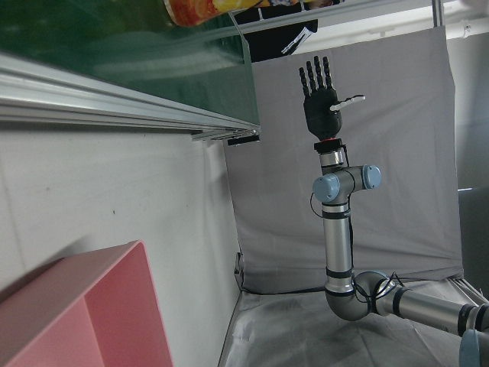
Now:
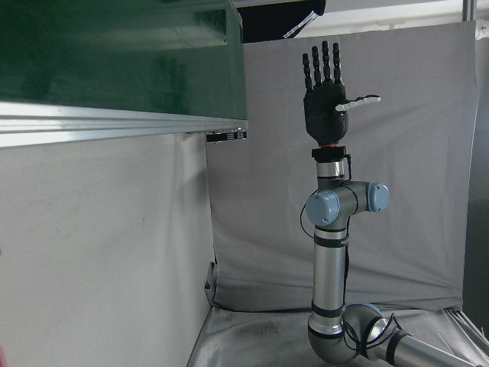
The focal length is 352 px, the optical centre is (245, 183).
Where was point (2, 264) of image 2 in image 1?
[115, 220]
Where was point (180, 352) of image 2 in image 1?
[221, 320]
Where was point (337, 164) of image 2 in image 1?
[336, 153]
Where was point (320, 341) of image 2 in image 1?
[336, 299]
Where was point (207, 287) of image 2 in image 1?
[236, 272]
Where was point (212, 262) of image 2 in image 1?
[238, 253]
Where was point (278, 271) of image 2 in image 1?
[296, 256]
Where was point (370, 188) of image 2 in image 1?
[364, 169]
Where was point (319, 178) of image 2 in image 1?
[323, 167]
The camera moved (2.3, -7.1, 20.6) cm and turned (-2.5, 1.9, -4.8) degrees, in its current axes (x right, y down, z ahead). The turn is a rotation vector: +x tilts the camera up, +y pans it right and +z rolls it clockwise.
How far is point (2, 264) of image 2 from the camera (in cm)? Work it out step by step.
In image 1: (115, 220)
Lens distortion: small
With the camera's turn undone = (115, 220) rotated by (2.5, -1.9, 4.8) degrees = (100, 193)
Parallax in x = 100 − 2 = 98 px
Pixels from centre = 100 − 245 = -145 px
Depth = (focal length × move right − pixels from centre × move ahead) ÷ parallax = (352 × 2.3 − (-145) × 20.6) ÷ 98 = (809.6 − (-2987)) ÷ 98 = 3796.6 ÷ 98 = 38.7 cm
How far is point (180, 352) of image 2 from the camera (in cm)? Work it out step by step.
In image 1: (221, 320)
Lens distortion: small
With the camera's turn undone = (221, 320) rotated by (2.5, -1.9, 4.8) degrees = (199, 300)
Parallax in y = 300 − 352 = -52 px
Pixels from centre = 300 − 183 = 117 px
Depth = (focal length × move down − pixels from centre × move ahead) ÷ parallax = (352 × (-7.1) − 117 × 20.6) ÷ (-52) = (-2499.2 − 2410.2) ÷ (-52) = -4909.4 ÷ (-52) = 94.4 cm
